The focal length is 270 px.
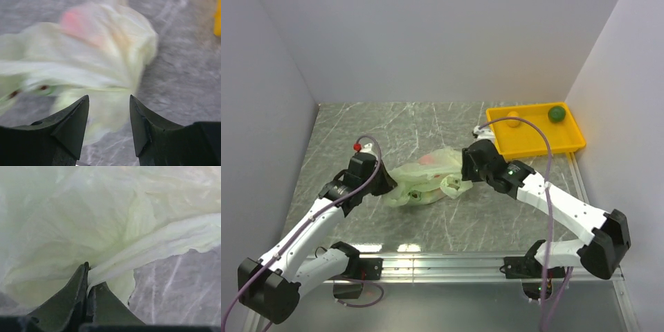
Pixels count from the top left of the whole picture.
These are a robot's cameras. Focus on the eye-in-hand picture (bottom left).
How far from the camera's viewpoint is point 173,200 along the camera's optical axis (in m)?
0.192

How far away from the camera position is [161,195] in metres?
0.190

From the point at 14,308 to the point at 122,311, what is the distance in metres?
0.215

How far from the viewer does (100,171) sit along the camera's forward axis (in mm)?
184

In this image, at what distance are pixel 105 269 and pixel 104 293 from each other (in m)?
0.033

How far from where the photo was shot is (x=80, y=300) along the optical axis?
9.5 cm

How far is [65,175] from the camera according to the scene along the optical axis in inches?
7.50

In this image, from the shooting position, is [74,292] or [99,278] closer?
[74,292]

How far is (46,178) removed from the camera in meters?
0.196

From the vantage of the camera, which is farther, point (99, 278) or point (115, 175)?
point (115, 175)

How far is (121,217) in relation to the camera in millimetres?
173

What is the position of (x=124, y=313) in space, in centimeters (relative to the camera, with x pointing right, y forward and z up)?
(0.4, 8.3, -2.0)

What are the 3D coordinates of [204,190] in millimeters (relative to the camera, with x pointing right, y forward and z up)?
(70, 198, 43)

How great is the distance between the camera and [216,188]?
0.200 meters

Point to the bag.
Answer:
(109, 263)

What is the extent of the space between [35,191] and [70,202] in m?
0.035

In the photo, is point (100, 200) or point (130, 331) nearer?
point (130, 331)
